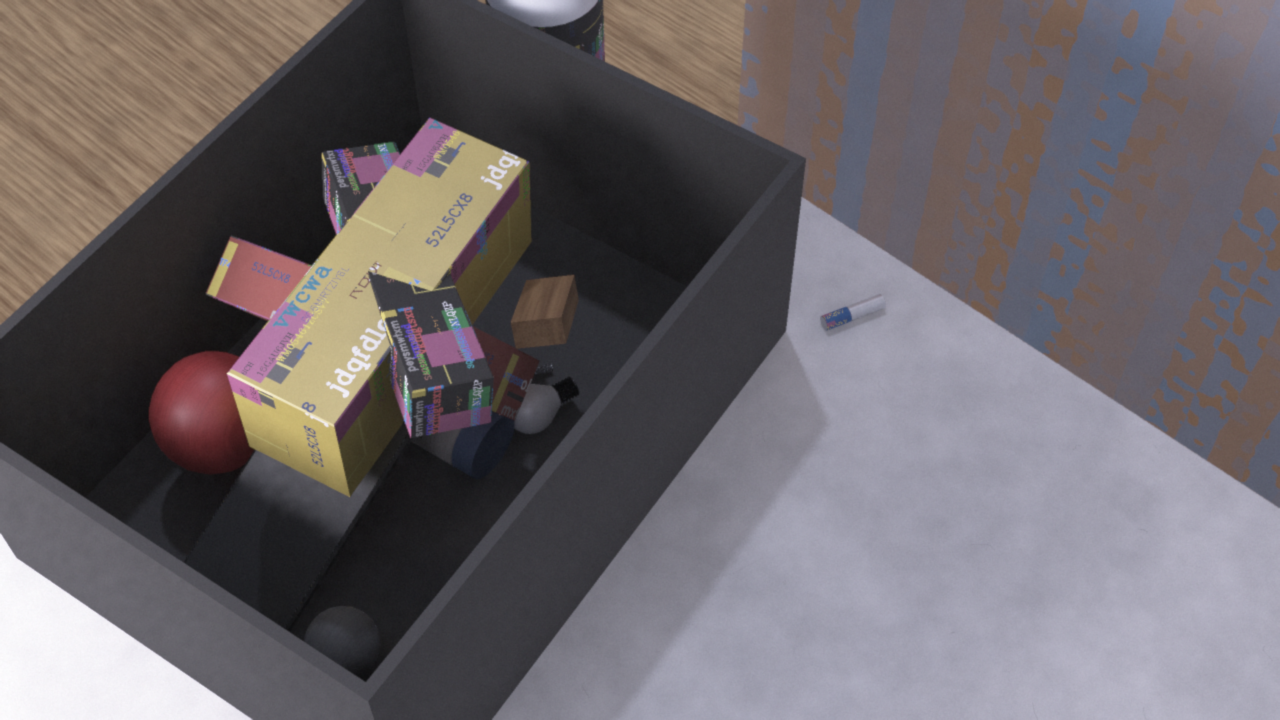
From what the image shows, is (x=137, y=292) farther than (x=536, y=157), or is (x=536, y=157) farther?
(x=536, y=157)

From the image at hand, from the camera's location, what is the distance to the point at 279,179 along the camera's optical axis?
3.473 ft

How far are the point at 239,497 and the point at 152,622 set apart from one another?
0.315 ft

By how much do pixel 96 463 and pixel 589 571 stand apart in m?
0.31

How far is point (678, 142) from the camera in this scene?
102.1cm

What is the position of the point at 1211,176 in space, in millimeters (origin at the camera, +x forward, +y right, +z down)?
(1247, 421, -135)

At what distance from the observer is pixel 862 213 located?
158.0 centimetres

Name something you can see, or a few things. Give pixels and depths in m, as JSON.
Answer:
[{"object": "box", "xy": [333, 318], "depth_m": 0.911}, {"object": "battery", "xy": [853, 312], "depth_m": 1.109}]

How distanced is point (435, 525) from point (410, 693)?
21.0 centimetres

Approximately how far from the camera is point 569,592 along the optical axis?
972mm

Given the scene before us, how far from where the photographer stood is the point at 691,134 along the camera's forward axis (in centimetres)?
100.8

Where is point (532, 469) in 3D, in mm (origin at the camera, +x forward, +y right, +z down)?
(1049, -67, 68)

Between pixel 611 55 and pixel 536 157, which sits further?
pixel 611 55

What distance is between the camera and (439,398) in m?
0.88

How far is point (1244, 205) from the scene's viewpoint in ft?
4.08

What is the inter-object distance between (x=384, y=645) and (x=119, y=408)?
0.722 ft

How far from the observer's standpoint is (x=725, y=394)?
1059 millimetres

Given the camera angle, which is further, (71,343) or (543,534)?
(71,343)
